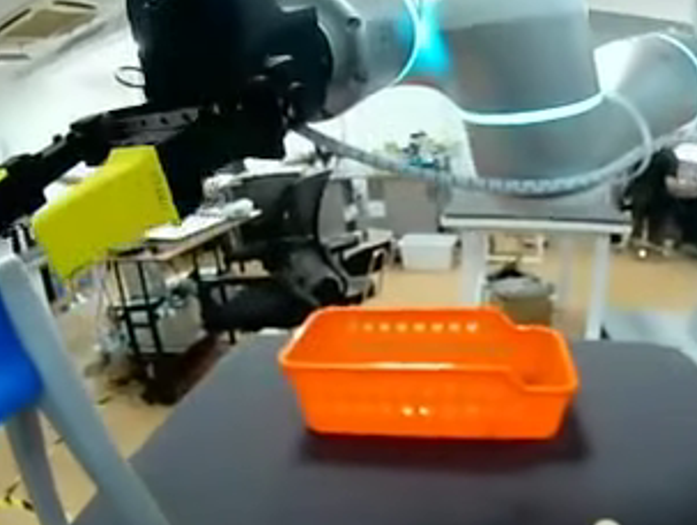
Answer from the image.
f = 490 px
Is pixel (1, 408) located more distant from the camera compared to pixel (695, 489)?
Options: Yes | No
No
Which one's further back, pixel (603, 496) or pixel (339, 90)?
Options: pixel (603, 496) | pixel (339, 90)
pixel (603, 496)
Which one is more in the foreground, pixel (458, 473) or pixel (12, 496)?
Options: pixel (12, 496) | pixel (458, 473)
pixel (458, 473)
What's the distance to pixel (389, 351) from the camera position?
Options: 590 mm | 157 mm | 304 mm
590 mm
